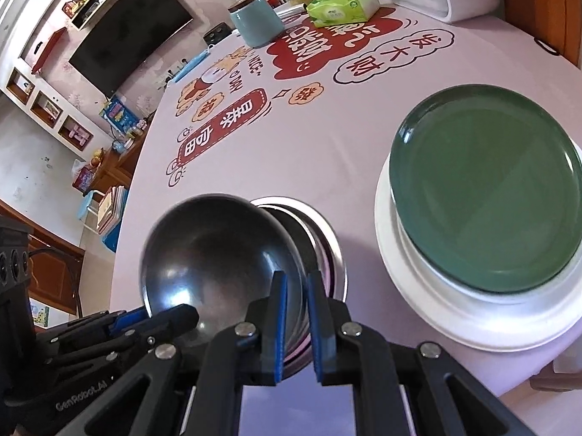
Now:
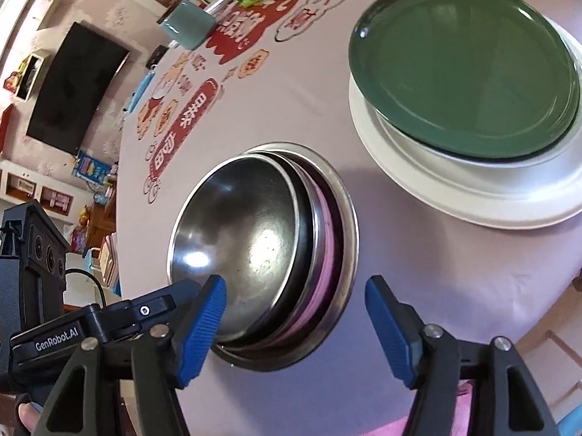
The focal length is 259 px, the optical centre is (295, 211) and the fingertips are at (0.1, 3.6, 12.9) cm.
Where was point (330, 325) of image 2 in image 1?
[294, 371]
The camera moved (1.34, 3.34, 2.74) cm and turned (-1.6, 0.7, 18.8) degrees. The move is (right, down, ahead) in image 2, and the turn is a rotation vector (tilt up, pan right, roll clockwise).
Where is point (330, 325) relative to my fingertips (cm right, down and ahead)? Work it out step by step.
Same point in image 1: (294, 371)
Lens distortion: too large to triangulate
Estimated depth ≈ 11.4 cm
Right of the camera ≈ 1.7 cm
Down from the camera ≈ 5.4 cm
From the fingertips = (right, down, depth) − fingertips = (1.7, 5.4, 11.4) − (0.1, 3.6, 12.9) = (1.6, 1.8, -1.5) cm
Is that point where the fingertips would close? maybe
